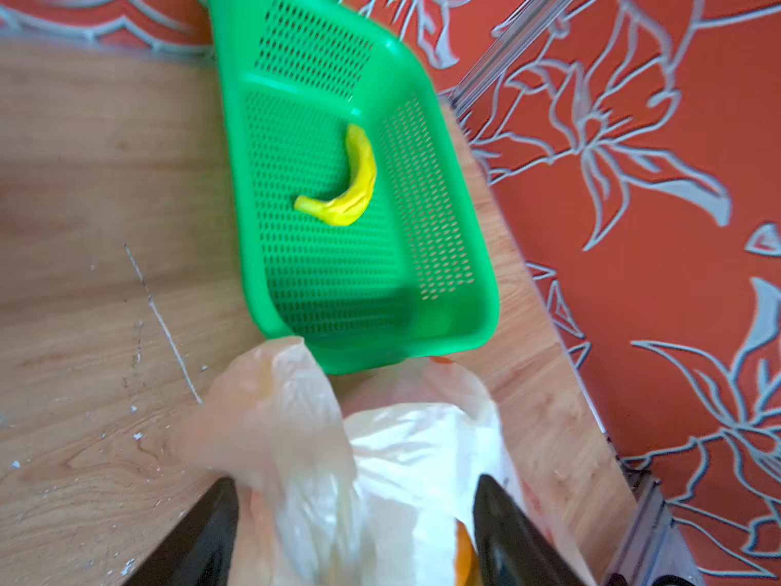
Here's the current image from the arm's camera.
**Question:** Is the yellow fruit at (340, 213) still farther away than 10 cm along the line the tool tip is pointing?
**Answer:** Yes.

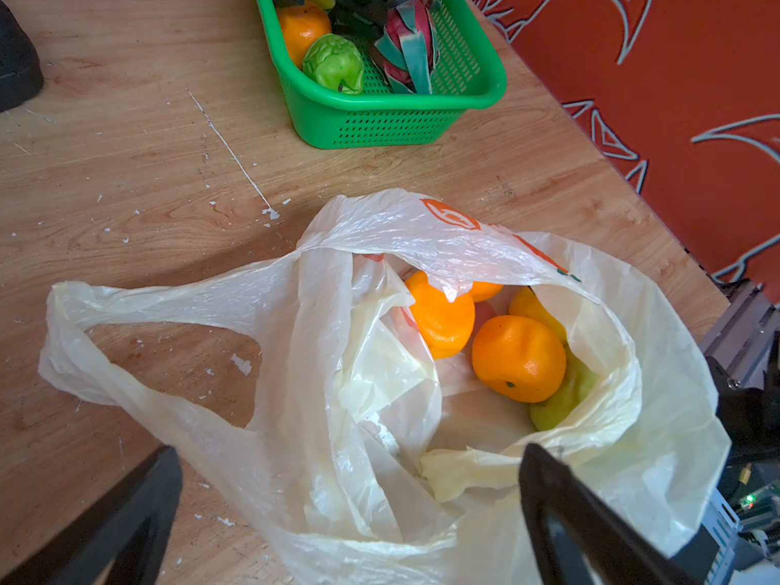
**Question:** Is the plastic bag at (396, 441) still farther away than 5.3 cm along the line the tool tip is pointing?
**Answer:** Yes.

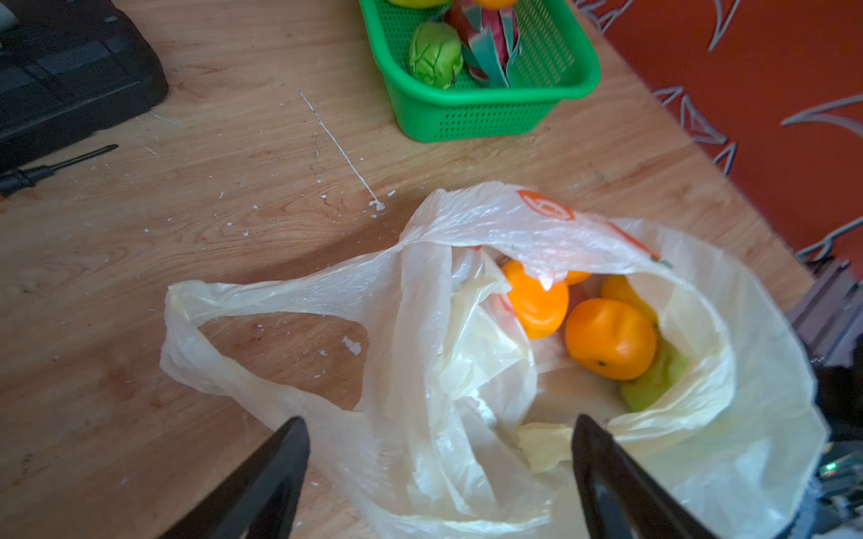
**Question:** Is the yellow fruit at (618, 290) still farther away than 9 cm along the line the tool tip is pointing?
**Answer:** Yes.

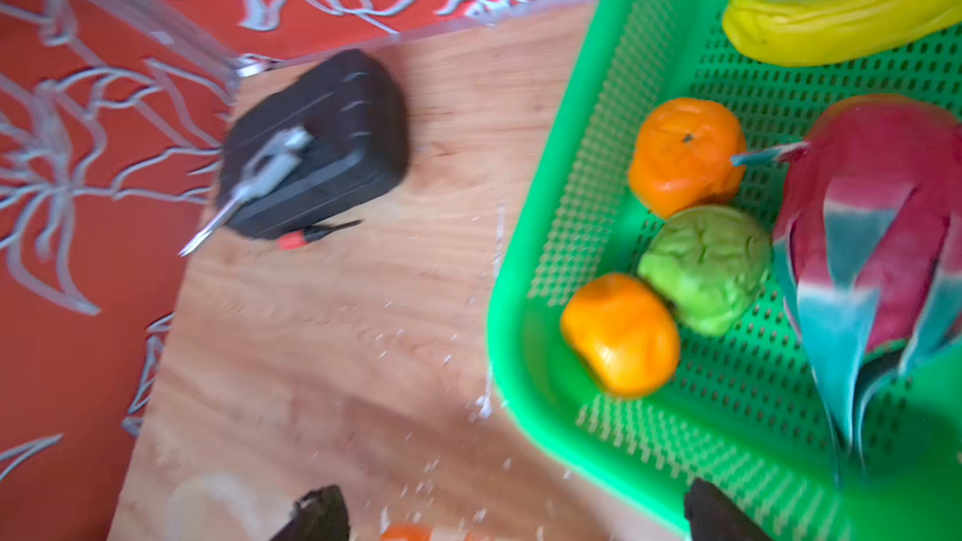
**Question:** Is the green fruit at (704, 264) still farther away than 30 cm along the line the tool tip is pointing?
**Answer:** No.

